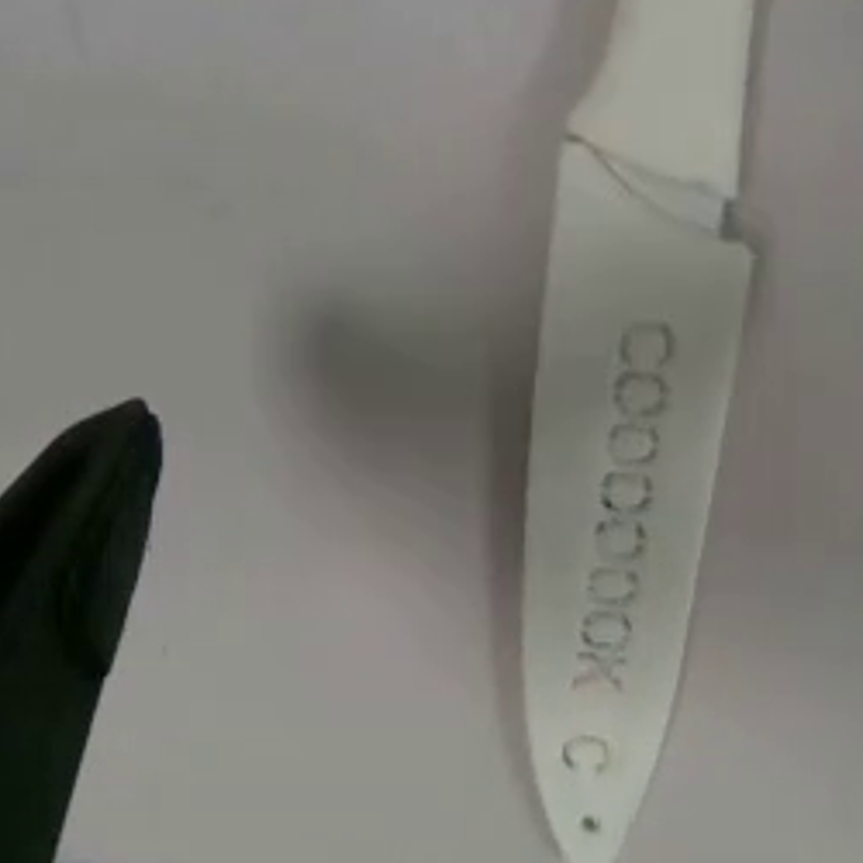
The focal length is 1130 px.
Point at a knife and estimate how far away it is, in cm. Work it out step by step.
Location: (647, 281)
Opposite edges: (541, 351), (733, 373)
Size in the image = sqrt((733 - 541)^2 + (373 - 351)^2) = 193 px
True size ≈ 2.5 cm
Depth = focal length * true size / size in the image = 1130 * 2.5 / 193 = 14.6 cm
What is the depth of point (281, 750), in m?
0.170
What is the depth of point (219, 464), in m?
0.159
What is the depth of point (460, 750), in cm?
17.0
